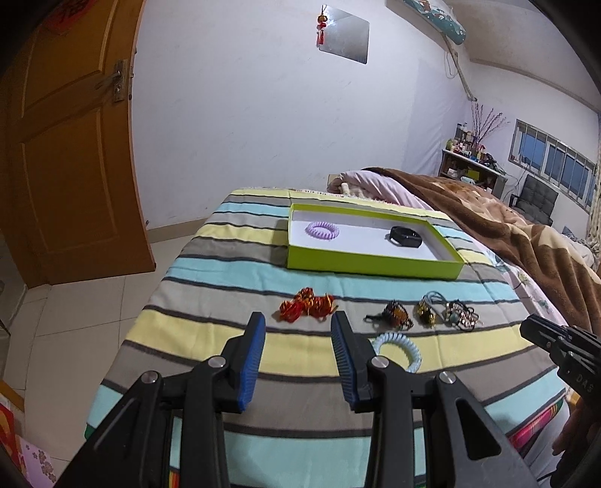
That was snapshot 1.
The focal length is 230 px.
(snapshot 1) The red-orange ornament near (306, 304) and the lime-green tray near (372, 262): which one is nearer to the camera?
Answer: The red-orange ornament.
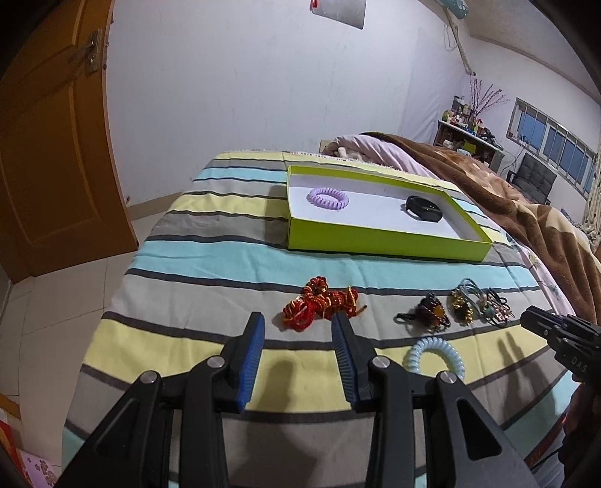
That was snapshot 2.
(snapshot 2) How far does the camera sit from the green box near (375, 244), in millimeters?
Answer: Approximately 224mm.
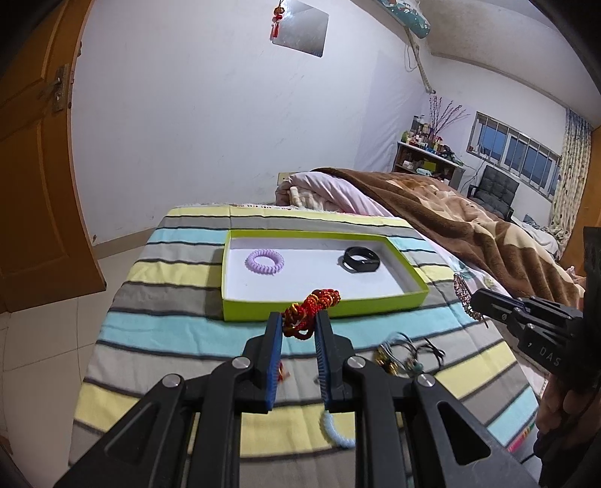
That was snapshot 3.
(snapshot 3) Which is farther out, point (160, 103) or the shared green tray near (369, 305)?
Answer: Point (160, 103).
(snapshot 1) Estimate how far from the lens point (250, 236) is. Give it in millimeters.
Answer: Approximately 361mm.
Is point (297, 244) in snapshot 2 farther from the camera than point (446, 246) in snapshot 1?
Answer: No.
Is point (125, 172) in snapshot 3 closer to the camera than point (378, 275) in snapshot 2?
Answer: No.
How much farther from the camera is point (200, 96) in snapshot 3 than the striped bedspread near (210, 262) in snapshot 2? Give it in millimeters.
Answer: 707mm.
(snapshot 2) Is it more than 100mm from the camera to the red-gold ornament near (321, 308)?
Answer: Yes.
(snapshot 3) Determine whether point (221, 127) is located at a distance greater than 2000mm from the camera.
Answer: No.
